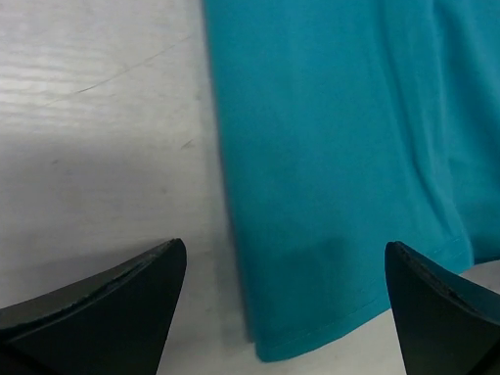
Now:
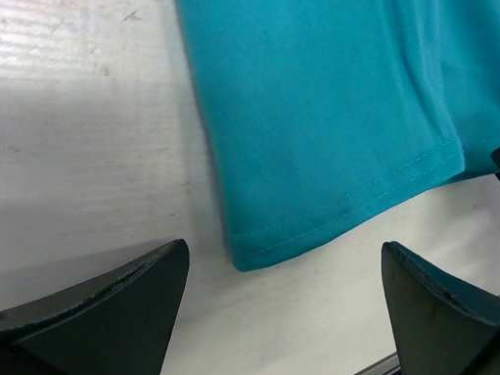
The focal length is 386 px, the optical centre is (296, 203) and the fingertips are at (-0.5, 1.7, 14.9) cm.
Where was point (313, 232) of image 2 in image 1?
[331, 325]
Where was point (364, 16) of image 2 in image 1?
[379, 131]
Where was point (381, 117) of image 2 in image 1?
[393, 217]
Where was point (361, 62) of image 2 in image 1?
[376, 170]
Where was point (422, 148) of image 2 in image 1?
[432, 245]
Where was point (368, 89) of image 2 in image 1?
[382, 193]
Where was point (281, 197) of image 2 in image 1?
[302, 292]
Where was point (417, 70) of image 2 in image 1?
[427, 176]
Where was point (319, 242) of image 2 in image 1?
[338, 335]
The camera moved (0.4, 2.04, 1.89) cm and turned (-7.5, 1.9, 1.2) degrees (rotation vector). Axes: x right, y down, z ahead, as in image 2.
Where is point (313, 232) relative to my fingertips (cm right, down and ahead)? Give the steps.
Same point in image 1: (331, 325)
Lens distortion: small
Without the rotation = (331, 325) rotated by (7.5, -1.9, -1.2) degrees = (319, 271)
Parallax in y = 271 - 232 = 39 px
Pixels from centre = 271 - 203 = 68 px
Depth = (focal length · move down - pixels from centre · move ahead) / parallax = (386 · 2.04 - 68 · 1.89) / 39 = (787.44 - 128.52) / 39 = 658.92 / 39 = 16.9 cm
Right of the camera = (x - centre x) · depth / focal length = (313 - 296) · 16.9 / 386 = 0.7 cm
Down from the camera = (y - centre y) · depth / focal length = (232 - 203) · 16.9 / 386 = 1.3 cm
Offset = (right, down, depth) - fingertips = (0.7, 1.3, 16.9) - (-0.5, 1.7, 14.9) = (1.2, -0.4, 2.0) cm
Between the fingers? no
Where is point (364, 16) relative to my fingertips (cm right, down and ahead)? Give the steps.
Same point in image 1: (379, 131)
Lens distortion: small
Without the rotation = (379, 131) rotated by (7.5, -1.9, -1.2) degrees = (366, 76)
Parallax in y = 76 - 16 = 60 px
Pixels from centre = 76 - 203 = -127 px
Depth = (focal length · move down - pixels from centre · move ahead) / parallax = (386 · 2.04 - (-127) · 1.89) / 60 = (787.44 - (-240.03)) / 60 = 1027.47 / 60 = 17.1 cm
Right of the camera = (x - centre x) · depth / focal length = (364 - 296) · 17.1 / 386 = 3.0 cm
Down from the camera = (y - centre y) · depth / focal length = (16 - 203) · 17.1 / 386 = -8.3 cm
Offset = (right, down, depth) - fingertips = (3.0, -8.3, 17.1) - (-0.5, 1.7, 14.9) = (3.5, -10.0, 2.2) cm
Between the fingers? no
